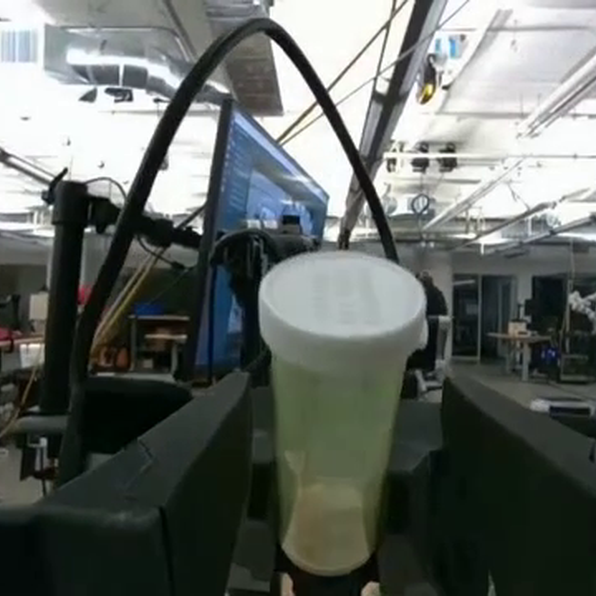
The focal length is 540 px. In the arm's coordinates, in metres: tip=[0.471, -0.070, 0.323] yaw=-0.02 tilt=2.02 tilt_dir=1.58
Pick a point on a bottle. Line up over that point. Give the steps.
Bottle: at (336, 413)
Where the gripper would land: (344, 525)
Offset right in the image ~ -0.004 m
Offset up in the image ~ -0.021 m, ignoring height (the point only appears above the landing spot because of the viewpoint)
Image right, in the arm's axes = (cos(yaw), sin(yaw)) = (cos(-0.02), sin(-0.02)) = (1.000, -0.020)
Image up, in the arm's axes = (-sin(yaw), cos(yaw)) = (0.020, 1.000)
Move = offset right * image right + offset up * image up = -0.004 * (1.000, -0.020) + (-0.021) * (0.020, 1.000) = (-0.004, -0.021) m
Goal = tip + move = (0.471, -0.070) + (-0.004, -0.021) = (0.467, -0.091) m
Distance to move = sqrt((-0.004)**2 + (-0.021)**2) = 0.021 m
Lined up already (within 0.02 m)? 0.021 >= 0.02, so no
